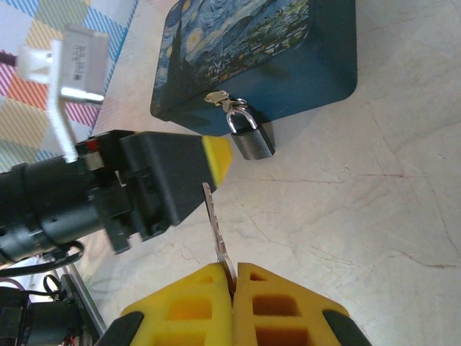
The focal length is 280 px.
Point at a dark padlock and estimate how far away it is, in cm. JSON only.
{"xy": [252, 140], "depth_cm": 23.8}
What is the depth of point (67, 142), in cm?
14.6
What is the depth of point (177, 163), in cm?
16.8
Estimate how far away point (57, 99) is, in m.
0.138
